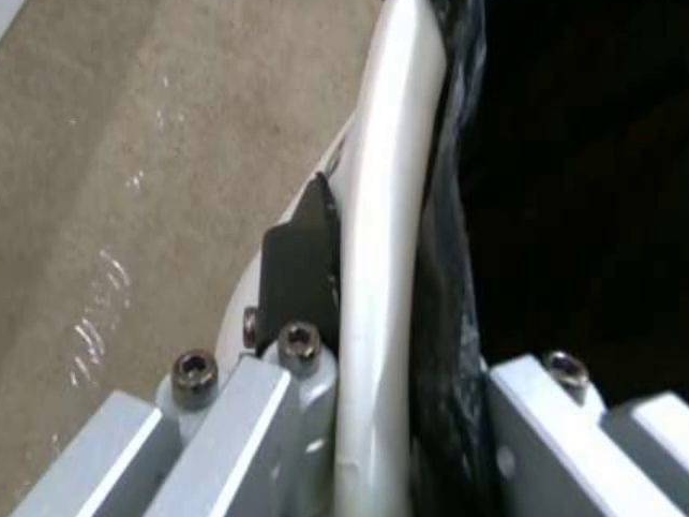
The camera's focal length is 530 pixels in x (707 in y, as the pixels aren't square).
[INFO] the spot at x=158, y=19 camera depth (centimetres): 69.1
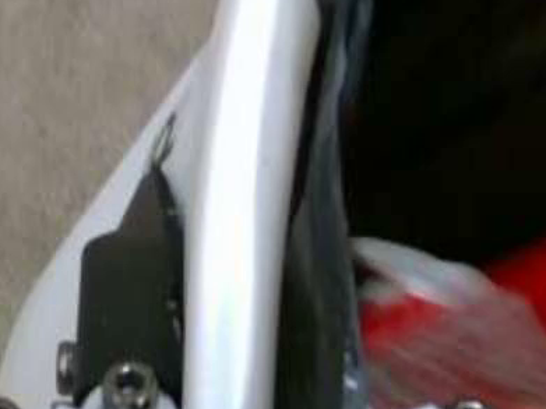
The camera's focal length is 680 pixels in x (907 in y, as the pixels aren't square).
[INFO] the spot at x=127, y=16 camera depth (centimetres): 71.3
